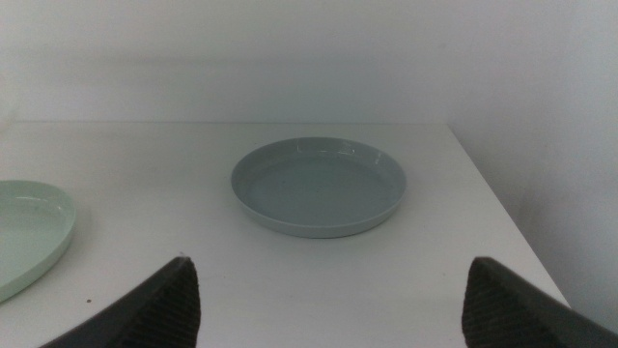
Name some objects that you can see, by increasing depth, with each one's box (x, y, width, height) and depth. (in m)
- light green plate: [0, 181, 75, 121], 0.412 m
- gray round tray: [231, 137, 175, 101], 0.480 m

